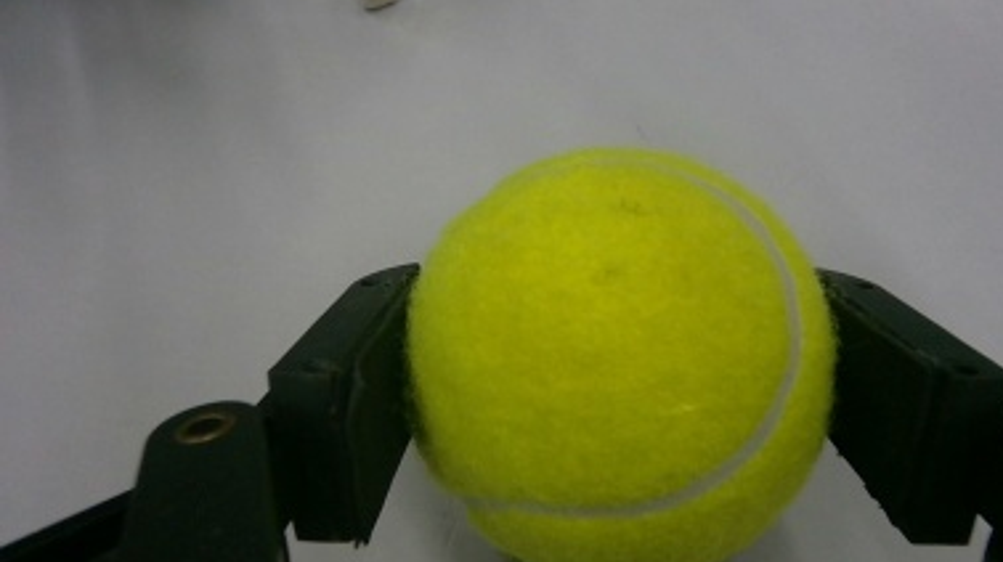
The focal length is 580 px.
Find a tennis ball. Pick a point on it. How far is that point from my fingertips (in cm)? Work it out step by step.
Where the fingertips would meet: pixel (607, 303), depth ≈ 11.2 cm
Tennis ball: pixel (622, 348), depth ≈ 7.0 cm
Forward = object depth − fingertip depth = 7.0 − 11.2 = -4.2 cm
Right of the fingertips ≈ -0.2 cm
Down from the fingertips ≈ 0.3 cm
Straight-line distance = √(forward² + right² + down²) = √((-4.2)² + (-0.2)² + 0.3²) = 4.2 cm
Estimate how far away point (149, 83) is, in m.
0.16
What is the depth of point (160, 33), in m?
0.17
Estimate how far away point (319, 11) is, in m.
0.17
